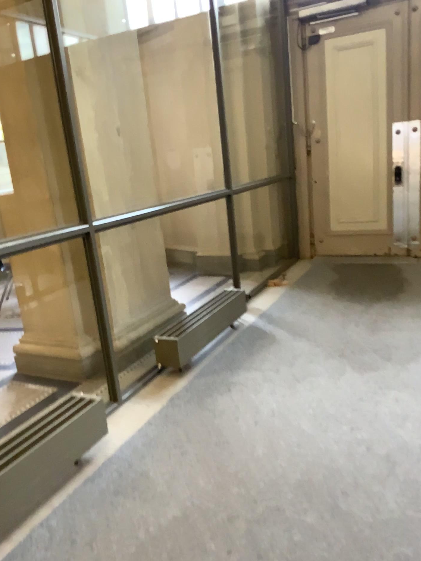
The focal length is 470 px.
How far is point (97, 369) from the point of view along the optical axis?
3464 millimetres

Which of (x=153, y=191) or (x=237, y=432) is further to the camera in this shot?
(x=153, y=191)

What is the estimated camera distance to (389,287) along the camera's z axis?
484 centimetres

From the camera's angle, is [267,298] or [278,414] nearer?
[278,414]

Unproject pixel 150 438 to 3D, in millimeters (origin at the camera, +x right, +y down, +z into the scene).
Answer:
(-324, 863, 2565)

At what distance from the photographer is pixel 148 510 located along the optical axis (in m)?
2.04

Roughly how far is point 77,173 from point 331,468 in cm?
216

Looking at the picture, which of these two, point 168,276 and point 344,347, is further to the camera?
point 168,276

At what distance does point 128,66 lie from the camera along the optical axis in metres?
3.61

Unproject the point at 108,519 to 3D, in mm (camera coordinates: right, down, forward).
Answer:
(-435, 1020, 2012)

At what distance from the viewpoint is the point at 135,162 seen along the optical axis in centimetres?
375

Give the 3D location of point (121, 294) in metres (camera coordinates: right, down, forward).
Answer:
(-0.68, 0.11, 3.62)

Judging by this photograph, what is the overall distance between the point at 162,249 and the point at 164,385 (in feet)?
4.67

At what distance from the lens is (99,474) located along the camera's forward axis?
2.31 m

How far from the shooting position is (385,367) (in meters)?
3.11

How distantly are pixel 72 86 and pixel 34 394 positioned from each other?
2138 millimetres

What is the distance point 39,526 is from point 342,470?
4.47 feet

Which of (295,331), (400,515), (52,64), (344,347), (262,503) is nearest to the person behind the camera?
(400,515)

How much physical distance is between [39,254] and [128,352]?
0.98 m

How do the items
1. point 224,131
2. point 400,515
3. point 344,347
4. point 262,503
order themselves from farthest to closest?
point 224,131 → point 344,347 → point 262,503 → point 400,515

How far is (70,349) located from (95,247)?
1.13 meters

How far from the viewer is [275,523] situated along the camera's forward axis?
189 centimetres

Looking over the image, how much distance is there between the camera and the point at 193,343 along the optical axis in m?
3.38
